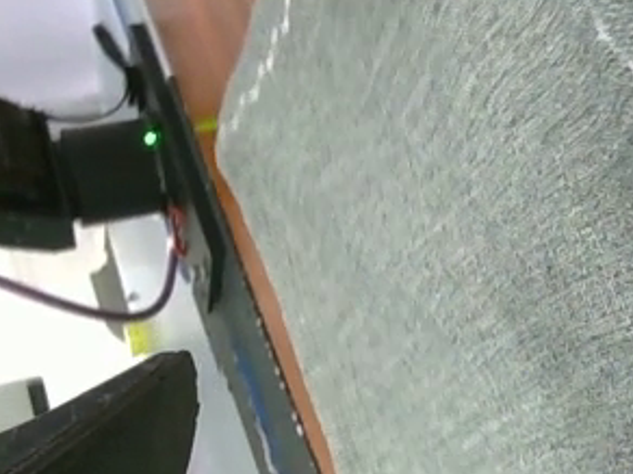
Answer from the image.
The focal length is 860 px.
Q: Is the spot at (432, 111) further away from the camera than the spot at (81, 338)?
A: no
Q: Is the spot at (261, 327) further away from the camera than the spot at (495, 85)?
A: yes
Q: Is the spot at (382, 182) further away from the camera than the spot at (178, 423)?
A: yes
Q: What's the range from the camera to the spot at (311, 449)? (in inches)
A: 16.6
